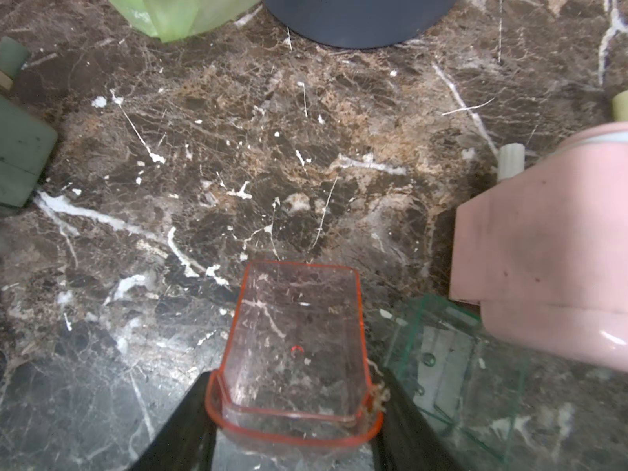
**Shift the hand to face the pink sharpener: how much over and up or down?**
81 millimetres to the right, 45 millimetres up.

